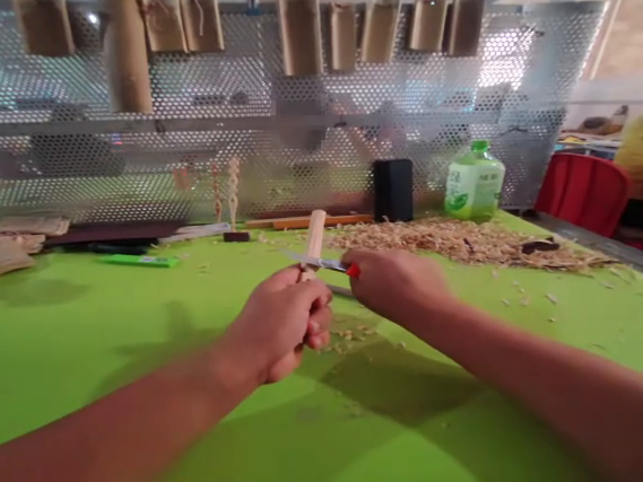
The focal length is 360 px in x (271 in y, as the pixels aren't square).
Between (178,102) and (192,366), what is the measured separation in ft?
26.481

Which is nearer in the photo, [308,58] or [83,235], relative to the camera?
[308,58]

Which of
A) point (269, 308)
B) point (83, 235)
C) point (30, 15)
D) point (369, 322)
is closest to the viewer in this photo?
point (269, 308)

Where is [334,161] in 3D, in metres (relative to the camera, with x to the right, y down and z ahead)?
(0.051, -0.432, 1.449)

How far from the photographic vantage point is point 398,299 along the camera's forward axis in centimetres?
32.9

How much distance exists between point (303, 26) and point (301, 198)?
1.500ft

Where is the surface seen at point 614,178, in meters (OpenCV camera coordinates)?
(1.131, -0.325, 1.443)

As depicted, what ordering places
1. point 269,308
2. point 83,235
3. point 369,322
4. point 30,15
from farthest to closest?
point 83,235 > point 30,15 > point 369,322 > point 269,308

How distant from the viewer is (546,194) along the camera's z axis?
1.783m

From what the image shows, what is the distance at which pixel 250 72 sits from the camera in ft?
13.437

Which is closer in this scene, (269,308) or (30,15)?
(269,308)

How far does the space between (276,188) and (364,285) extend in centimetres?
62.8

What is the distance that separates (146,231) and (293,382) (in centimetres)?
54.2

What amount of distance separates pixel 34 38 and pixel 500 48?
30.58 inches

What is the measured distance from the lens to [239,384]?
25.0cm

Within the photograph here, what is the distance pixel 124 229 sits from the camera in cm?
72.1

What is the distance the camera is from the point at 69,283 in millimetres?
509

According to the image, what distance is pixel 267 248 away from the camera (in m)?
0.645

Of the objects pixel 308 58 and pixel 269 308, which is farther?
pixel 308 58

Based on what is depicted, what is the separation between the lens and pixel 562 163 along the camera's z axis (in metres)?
1.617

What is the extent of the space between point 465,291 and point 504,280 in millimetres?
73

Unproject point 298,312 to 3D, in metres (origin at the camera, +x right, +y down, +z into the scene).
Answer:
(-0.018, 0.074, 0.286)

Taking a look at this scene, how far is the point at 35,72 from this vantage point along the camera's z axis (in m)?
5.977
